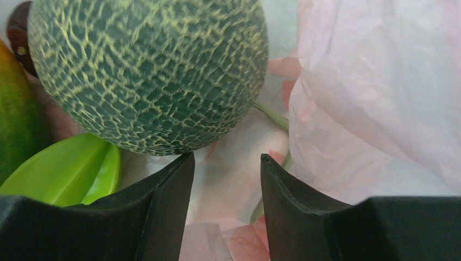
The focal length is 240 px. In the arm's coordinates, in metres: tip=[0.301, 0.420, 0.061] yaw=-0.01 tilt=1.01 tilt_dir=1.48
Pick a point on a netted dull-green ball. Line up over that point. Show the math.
Netted dull-green ball: at (147, 71)
Going straight down, the gripper lands at: (221, 159)
Error right in the picture ≈ -0.034 m
Error up in the picture ≈ 0.030 m
Picture right, in the arm's axes = (cos(yaw), sin(yaw)) = (cos(-0.01), sin(-0.01)) = (1.000, -0.010)
Picture up, in the arm's axes = (-sin(yaw), cos(yaw)) = (0.010, 1.000)
Move = error right × picture right + error up × picture up = -0.034 × (1.000, -0.010) + 0.030 × (0.010, 1.000) = (-0.034, 0.030) m
New position = tip + move = (0.301, 0.420) + (-0.034, 0.030) = (0.267, 0.450) m
Length of the move = √((-0.034)² + 0.030²) = 0.045 m
Lined up before moving (within 0.02 m)? 0.045 ≥ 0.02, so no
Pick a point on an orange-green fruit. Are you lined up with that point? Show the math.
Orange-green fruit: at (13, 120)
Going straight down, the gripper lands at: (221, 159)
Error right in the picture ≈ -0.132 m
Error up in the picture ≈ 0.024 m
Picture right, in the arm's axes = (cos(yaw), sin(yaw)) = (cos(-0.01), sin(-0.01)) = (1.000, -0.010)
Picture up, in the arm's axes = (-sin(yaw), cos(yaw)) = (0.010, 1.000)
Move = error right × picture right + error up × picture up = -0.132 × (1.000, -0.010) + 0.024 × (0.010, 1.000) = (-0.132, 0.025) m
New position = tip + move = (0.301, 0.420) + (-0.132, 0.025) = (0.169, 0.445) m
Length of the move = √((-0.132)² + 0.025²) = 0.134 m
Lined up (within 0.02 m)? 0.134 ≥ 0.02, so no
